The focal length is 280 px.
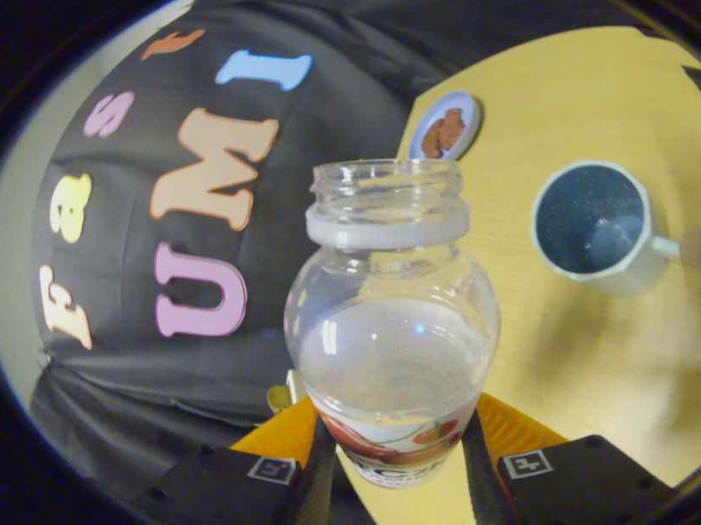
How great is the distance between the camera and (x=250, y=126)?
25.66 inches

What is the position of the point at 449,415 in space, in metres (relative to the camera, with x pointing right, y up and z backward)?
(0.028, -0.053, -0.069)

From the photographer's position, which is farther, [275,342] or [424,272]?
[275,342]

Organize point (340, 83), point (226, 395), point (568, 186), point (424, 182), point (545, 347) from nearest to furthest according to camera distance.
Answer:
point (424, 182) < point (568, 186) < point (545, 347) < point (340, 83) < point (226, 395)

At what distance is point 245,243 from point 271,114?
0.42 meters

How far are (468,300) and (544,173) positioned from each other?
0.933 ft

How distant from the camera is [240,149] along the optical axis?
0.66 meters

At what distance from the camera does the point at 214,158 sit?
651 millimetres

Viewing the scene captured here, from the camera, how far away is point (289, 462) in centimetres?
6.7

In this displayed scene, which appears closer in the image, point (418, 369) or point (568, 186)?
point (418, 369)

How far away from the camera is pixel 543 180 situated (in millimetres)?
245

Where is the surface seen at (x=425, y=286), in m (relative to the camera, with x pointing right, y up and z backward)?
(0.019, -0.007, -0.067)

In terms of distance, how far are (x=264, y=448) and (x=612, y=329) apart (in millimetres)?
252

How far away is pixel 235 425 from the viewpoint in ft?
2.53

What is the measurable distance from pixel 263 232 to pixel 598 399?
77.5 cm

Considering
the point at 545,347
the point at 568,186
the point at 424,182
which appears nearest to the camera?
the point at 424,182

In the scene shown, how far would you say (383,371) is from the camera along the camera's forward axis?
0.217ft

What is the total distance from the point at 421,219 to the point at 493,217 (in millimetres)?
309

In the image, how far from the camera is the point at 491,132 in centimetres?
34.8

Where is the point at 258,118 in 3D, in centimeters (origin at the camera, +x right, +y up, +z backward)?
(-27.4, 45.6, -65.0)

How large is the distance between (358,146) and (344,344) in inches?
30.46

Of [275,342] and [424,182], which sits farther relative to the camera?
[275,342]

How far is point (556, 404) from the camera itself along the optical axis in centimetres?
16.8
